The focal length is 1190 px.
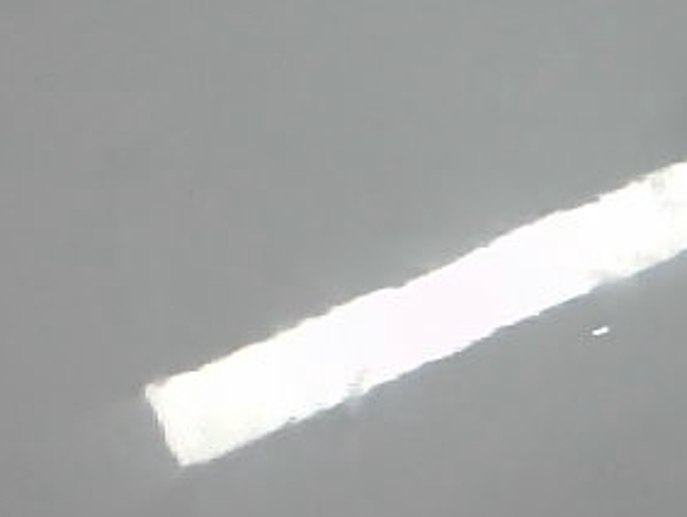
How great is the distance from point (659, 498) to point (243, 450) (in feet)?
0.36

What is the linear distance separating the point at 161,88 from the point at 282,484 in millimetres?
140

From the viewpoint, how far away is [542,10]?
40.7 centimetres

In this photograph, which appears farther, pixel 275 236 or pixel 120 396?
pixel 275 236

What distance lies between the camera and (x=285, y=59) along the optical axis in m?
0.39

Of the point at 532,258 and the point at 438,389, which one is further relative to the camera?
the point at 532,258

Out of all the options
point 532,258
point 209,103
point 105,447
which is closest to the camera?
point 105,447

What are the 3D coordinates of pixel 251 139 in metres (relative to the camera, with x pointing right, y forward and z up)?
(-0.028, 0.374, 0.037)

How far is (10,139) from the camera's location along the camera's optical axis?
0.37 metres

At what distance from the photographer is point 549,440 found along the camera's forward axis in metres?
0.32

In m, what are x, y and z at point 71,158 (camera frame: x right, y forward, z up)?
(-0.081, 0.369, 0.030)

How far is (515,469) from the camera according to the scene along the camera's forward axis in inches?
12.38

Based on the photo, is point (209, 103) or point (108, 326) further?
point (209, 103)

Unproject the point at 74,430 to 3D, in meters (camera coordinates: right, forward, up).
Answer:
(-0.071, 0.319, -0.046)

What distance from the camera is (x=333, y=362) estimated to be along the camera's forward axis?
1.087ft

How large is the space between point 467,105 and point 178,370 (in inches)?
5.04

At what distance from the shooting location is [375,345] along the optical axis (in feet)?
1.10

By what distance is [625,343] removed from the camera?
336mm

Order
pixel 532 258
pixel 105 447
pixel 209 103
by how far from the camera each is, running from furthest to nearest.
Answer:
pixel 209 103 → pixel 532 258 → pixel 105 447

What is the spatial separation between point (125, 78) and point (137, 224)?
0.187 ft

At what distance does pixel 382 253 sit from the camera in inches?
13.84

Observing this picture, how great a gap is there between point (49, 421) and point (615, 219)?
0.17 m

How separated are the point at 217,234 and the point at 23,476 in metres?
0.09
